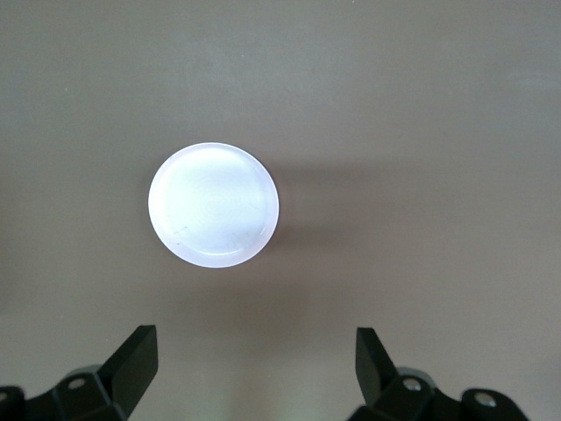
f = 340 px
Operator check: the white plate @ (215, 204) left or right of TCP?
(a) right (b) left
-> b
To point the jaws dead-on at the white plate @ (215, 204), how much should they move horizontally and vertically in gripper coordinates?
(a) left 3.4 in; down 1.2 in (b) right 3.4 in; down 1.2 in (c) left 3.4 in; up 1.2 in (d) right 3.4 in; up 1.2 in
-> c
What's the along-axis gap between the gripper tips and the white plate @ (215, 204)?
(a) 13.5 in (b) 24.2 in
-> a
